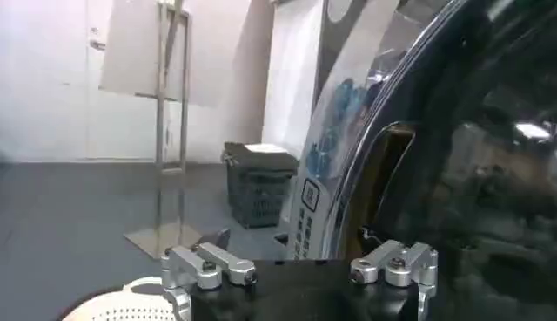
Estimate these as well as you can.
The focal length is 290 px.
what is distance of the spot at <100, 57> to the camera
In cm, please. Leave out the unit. 346.0
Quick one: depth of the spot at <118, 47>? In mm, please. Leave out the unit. 1264
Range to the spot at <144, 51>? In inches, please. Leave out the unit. 52.2
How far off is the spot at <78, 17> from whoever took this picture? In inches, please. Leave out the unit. 131.5
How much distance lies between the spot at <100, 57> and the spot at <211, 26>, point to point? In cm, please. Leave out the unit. 271.8
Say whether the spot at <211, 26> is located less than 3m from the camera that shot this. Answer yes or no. Yes
